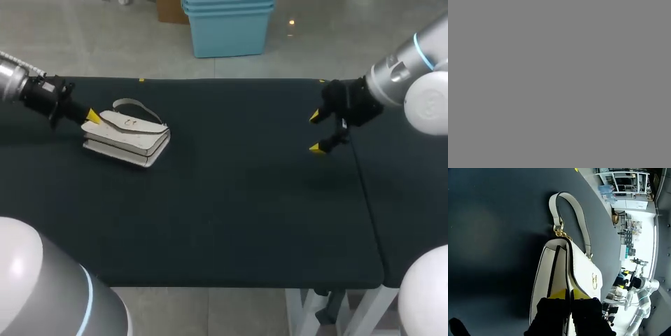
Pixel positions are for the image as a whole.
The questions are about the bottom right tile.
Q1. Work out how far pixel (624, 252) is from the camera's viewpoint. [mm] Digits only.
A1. 1554

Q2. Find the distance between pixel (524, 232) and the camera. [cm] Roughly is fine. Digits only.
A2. 12

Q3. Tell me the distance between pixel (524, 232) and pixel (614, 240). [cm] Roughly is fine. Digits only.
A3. 80

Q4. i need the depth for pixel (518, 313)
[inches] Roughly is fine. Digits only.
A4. 5

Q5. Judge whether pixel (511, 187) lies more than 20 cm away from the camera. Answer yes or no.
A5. no

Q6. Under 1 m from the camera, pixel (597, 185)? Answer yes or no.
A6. no

